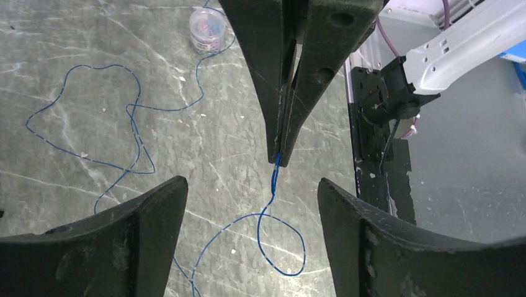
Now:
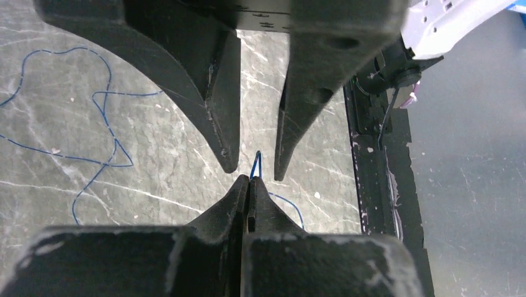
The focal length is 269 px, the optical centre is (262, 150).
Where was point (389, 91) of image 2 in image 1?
[391, 122]
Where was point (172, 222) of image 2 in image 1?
[184, 230]
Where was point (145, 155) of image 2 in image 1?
[164, 165]
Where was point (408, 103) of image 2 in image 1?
[409, 135]
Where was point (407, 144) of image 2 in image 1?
[407, 172]
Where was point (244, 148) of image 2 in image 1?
[255, 165]
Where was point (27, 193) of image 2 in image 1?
[54, 192]
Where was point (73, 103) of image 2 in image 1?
[104, 112]
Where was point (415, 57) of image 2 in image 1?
[415, 91]
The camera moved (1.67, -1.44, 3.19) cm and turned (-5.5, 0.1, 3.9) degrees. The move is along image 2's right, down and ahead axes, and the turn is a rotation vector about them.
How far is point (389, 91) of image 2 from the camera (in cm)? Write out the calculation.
Match in image 1: (391, 122)
Lens distortion: small
Without the rotation = (391, 122) rotated by (5.5, -0.1, -3.9) degrees = (389, 87)
Parallax in y = 87 − 91 = -4 px, too small to triangulate
Estimated depth ≈ 49.9 cm
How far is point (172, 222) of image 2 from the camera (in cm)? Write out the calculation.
Match in image 1: (184, 230)
Lens distortion: small
Without the rotation = (184, 230) rotated by (5.5, -0.1, -3.9) degrees = (190, 208)
Parallax in x = 190 − 172 = 18 px
Pixels from centre = 190 − 262 = -72 px
Depth = (focal length × move right − pixels from centre × move ahead) ÷ parallax = (269 × 1.67 − (-72) × 3.19) ÷ 18 = (449.23 − (-229.68)) ÷ 18 = 678.91 ÷ 18 = 37.7 cm
